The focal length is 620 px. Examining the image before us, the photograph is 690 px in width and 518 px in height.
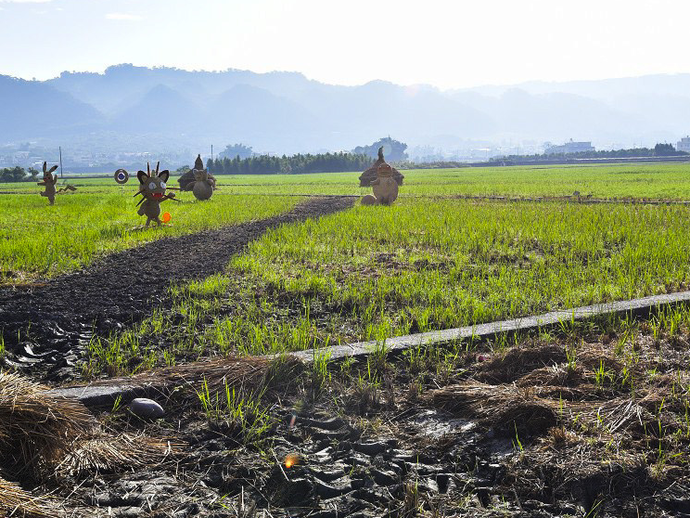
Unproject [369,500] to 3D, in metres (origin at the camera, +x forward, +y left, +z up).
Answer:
(2.99, -0.12, -1.16)

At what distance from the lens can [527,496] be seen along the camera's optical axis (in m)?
2.98

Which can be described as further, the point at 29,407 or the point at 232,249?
the point at 232,249

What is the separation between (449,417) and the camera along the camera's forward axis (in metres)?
3.88

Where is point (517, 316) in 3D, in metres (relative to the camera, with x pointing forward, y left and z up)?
(5.99, -1.67, -0.55)

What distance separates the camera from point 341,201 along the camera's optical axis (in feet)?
81.4

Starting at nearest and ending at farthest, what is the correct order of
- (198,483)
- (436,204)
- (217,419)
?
(198,483) < (217,419) < (436,204)

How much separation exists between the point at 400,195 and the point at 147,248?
17.6 meters

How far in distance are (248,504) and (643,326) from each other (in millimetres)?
4136

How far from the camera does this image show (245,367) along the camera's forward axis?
4.42m

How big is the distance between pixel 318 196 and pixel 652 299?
24.3 metres

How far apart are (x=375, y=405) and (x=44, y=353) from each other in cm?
299

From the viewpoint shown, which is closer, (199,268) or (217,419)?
(217,419)

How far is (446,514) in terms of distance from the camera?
2.83 m

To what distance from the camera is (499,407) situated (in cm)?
379

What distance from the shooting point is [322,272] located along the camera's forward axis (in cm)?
868

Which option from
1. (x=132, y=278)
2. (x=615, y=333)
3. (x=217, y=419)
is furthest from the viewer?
(x=132, y=278)

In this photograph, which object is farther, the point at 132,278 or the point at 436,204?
the point at 436,204

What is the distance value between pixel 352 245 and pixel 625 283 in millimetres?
5075

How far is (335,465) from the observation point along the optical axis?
10.9ft

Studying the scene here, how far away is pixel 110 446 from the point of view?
11.3 ft

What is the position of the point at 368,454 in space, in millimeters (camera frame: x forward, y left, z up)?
(3436, -131, -1074)

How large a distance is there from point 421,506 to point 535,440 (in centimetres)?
94
